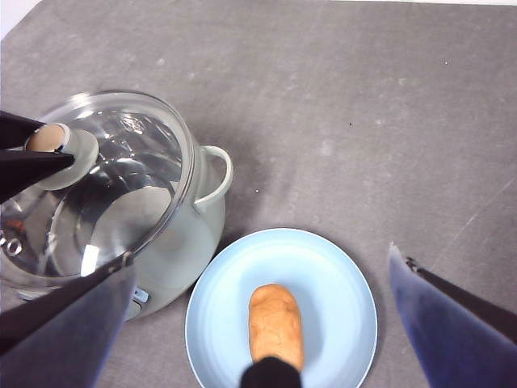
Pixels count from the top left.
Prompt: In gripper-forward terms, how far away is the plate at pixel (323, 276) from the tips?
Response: 237 millimetres

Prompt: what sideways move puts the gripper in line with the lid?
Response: Left: 213 millimetres

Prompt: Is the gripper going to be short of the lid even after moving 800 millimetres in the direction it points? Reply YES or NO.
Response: NO

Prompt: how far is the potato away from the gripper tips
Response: 232 millimetres

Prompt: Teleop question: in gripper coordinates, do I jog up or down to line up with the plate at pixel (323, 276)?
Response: Down

